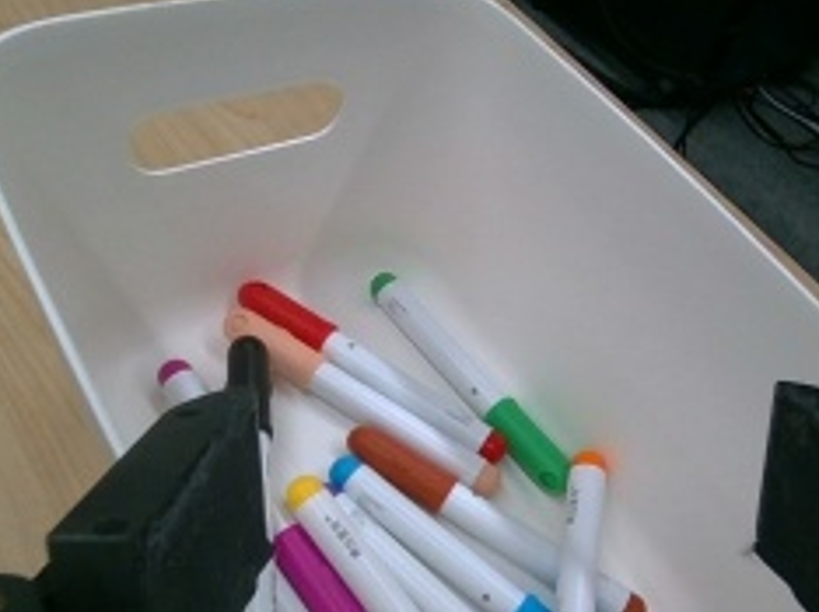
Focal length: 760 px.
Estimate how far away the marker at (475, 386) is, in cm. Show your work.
Actual size: about 13.1 cm
Opposite edges: (377, 276), (566, 487)
Apparent size = sqrt((566 - 377)^2 + (487 - 276)^2) = 283 px
Distance from the camera = focal length * actual size / apparent size = 760 * 13.1 / 283 = 35.2 cm
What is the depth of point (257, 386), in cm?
30.4
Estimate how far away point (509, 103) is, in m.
0.28
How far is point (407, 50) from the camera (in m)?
0.28
